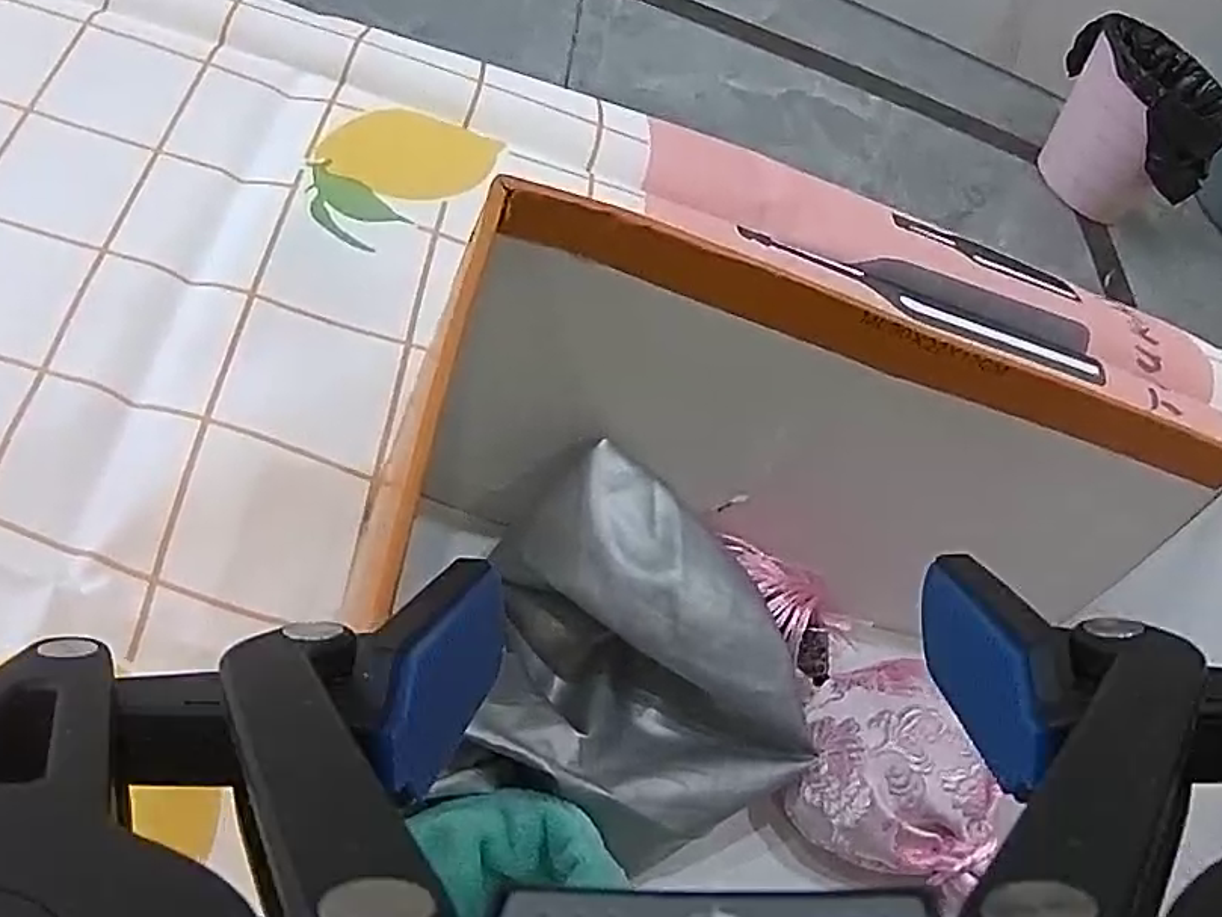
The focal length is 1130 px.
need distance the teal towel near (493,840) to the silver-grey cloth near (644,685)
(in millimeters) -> Approximately 57 millimeters.
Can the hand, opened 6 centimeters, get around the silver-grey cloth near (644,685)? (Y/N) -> N.
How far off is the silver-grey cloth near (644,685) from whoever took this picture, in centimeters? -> Approximately 25.6 centimeters.
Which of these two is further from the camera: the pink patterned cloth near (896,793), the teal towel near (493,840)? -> The pink patterned cloth.
